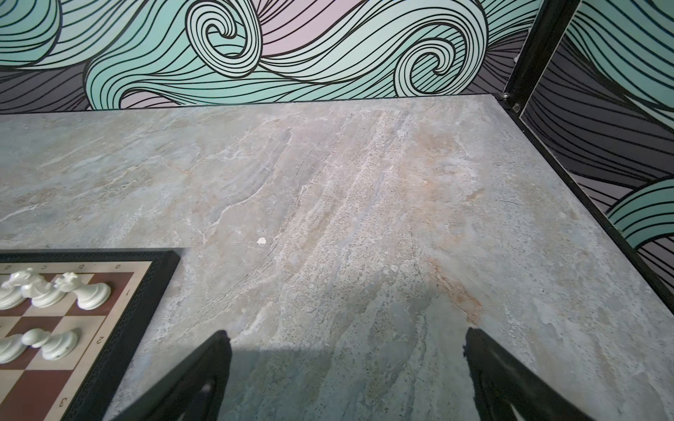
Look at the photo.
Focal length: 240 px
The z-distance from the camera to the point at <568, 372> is 15 centimetres.
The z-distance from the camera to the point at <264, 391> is 15 centimetres.
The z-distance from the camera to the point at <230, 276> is 20 centimetres.
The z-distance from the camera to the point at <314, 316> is 18 centimetres.
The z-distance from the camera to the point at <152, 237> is 23 centimetres.
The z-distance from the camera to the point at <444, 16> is 35 centimetres.
